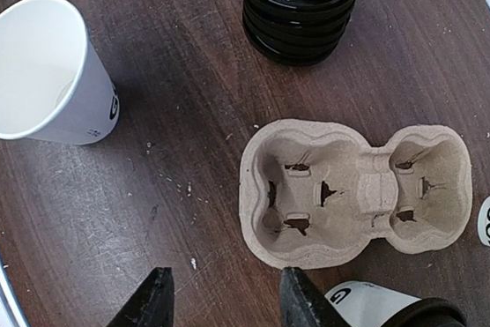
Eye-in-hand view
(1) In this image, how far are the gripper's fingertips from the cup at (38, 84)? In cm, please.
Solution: 20.1 cm
